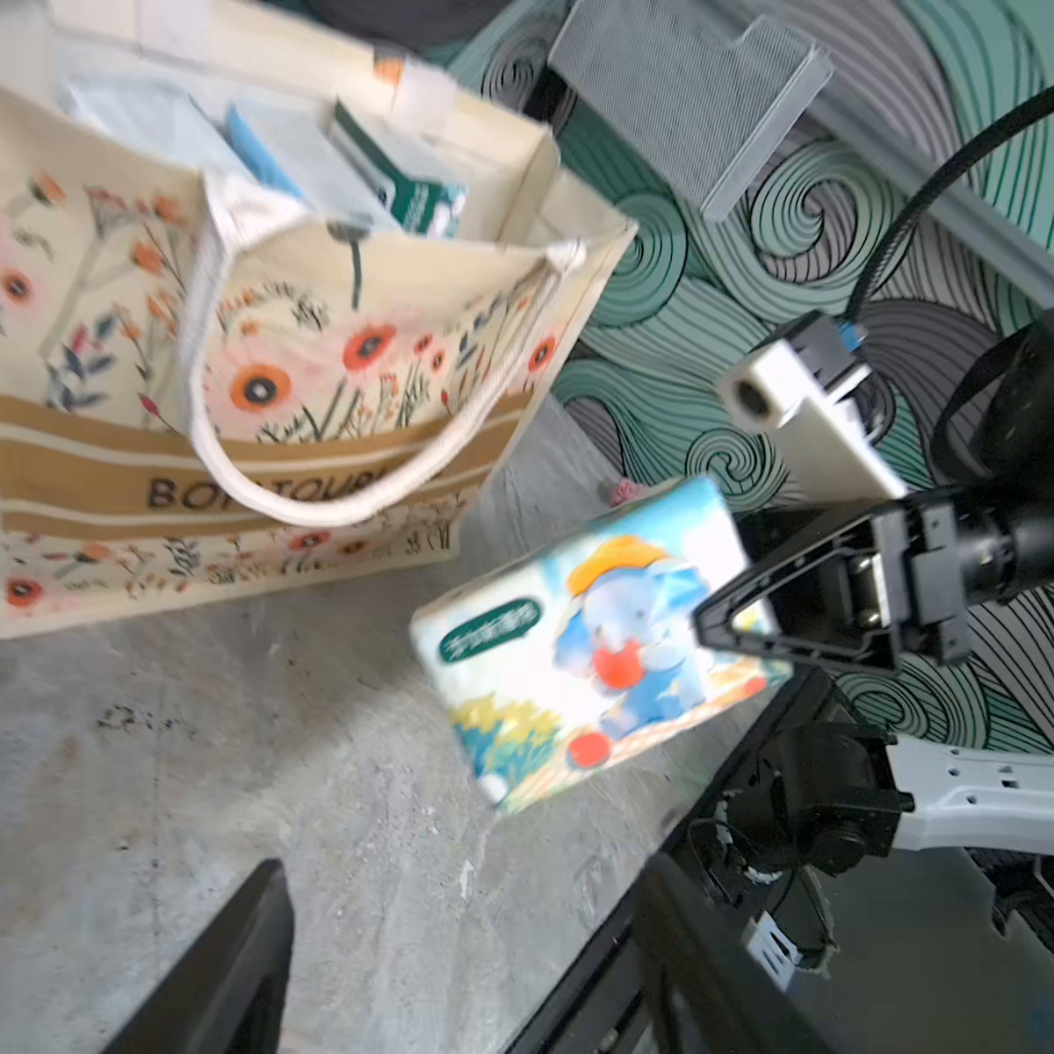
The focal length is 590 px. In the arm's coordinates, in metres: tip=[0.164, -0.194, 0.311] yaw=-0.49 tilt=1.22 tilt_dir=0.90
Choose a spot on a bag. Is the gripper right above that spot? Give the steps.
Bag: pixel (243, 386)
Where the gripper would land: (207, 1018)
Error right in the image ~ -0.066 m, ignoring height (the point only appears right of the landing spot because of the viewpoint)
Error up in the image ~ 0.207 m
Image right, in the arm's axes = (cos(yaw), sin(yaw)) = (cos(-0.49), sin(-0.49)) = (0.882, -0.471)
Image up, in the arm's axes = (-sin(yaw), cos(yaw)) = (0.471, 0.882)
Move = error right * image right + error up * image up = -0.066 * (0.882, -0.471) + 0.207 * (0.471, 0.882) = (0.039, 0.214) m
Goal = tip + move = (0.164, -0.194) + (0.039, 0.214) = (0.203, 0.020) m
Length of the move = sqrt(0.039**2 + 0.214**2) = 0.218 m
Lined up (within 0.02 m)? 0.218 >= 0.02, so no
